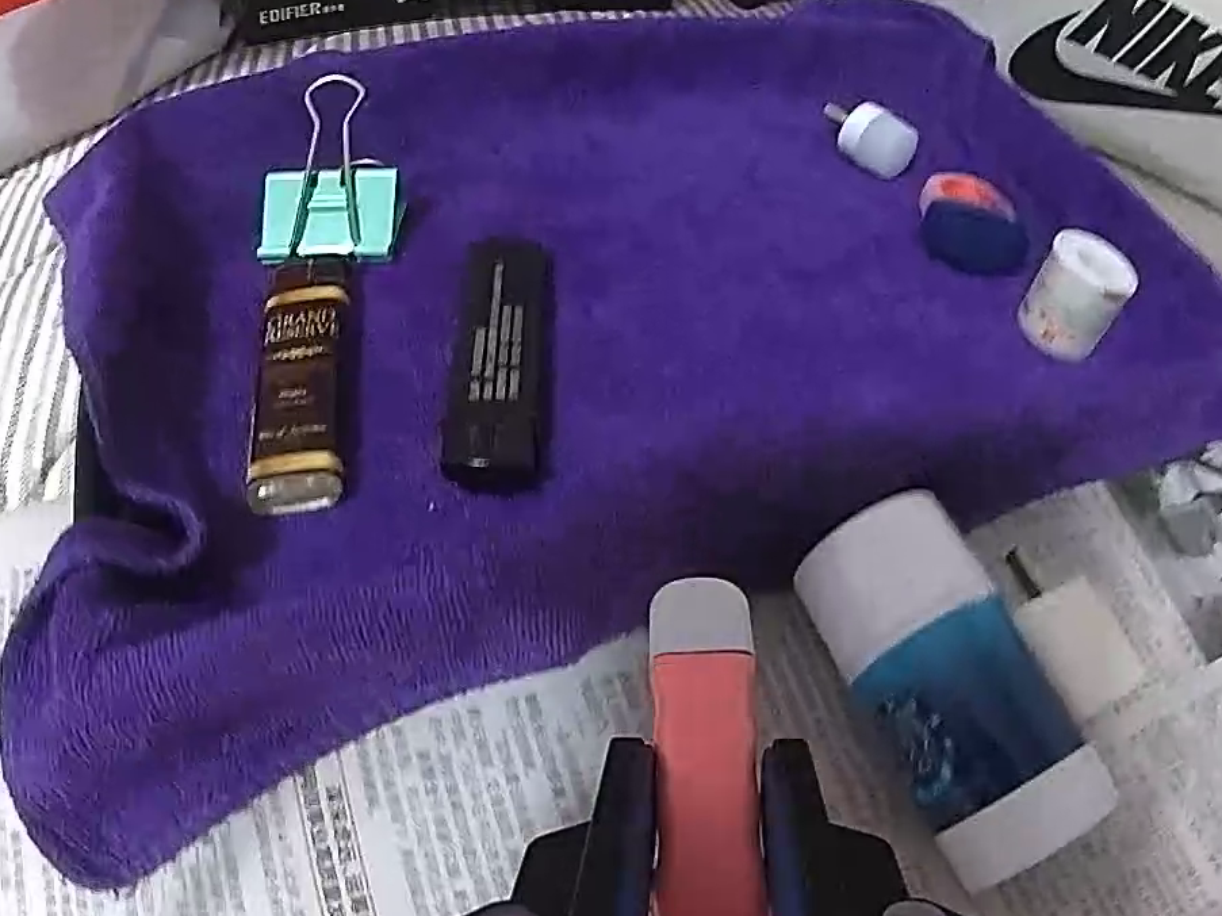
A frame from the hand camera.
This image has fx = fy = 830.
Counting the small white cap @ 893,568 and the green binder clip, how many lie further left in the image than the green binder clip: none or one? none
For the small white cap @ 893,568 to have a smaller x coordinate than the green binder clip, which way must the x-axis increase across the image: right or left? left
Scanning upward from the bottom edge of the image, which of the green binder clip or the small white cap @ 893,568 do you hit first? the small white cap
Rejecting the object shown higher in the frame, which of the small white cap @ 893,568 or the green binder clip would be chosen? the small white cap
